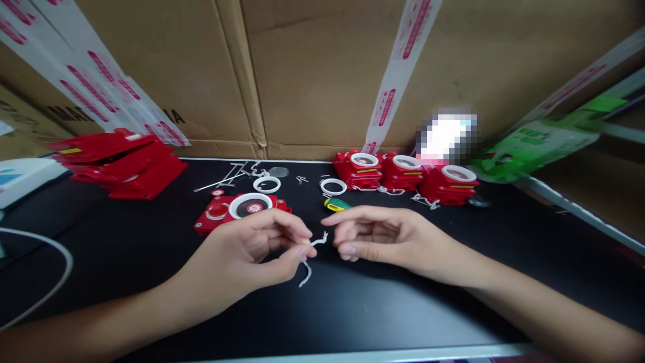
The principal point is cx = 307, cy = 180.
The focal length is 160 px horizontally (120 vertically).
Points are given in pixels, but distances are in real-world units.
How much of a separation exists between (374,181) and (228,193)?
0.957 feet

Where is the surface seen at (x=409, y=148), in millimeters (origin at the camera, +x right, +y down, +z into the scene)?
(250, -105, 385)

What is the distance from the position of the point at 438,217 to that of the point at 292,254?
303mm

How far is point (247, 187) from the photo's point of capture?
0.316 metres

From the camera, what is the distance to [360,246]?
15.1 cm

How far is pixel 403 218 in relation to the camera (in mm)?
159

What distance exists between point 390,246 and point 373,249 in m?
0.016

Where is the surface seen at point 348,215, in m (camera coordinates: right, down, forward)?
(0.045, 0.049, 0.171)

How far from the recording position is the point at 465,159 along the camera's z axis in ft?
1.224

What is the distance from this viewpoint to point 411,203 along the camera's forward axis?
31.4 centimetres

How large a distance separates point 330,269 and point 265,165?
29.6 centimetres

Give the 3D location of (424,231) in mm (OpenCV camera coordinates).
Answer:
(112, 64, 150)

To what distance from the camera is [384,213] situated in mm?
164

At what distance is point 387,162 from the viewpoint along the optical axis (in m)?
0.329

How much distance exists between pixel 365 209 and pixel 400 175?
19.2 cm

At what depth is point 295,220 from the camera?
0.491 feet

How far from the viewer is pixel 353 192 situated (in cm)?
33.1

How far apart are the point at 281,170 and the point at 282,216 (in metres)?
0.224
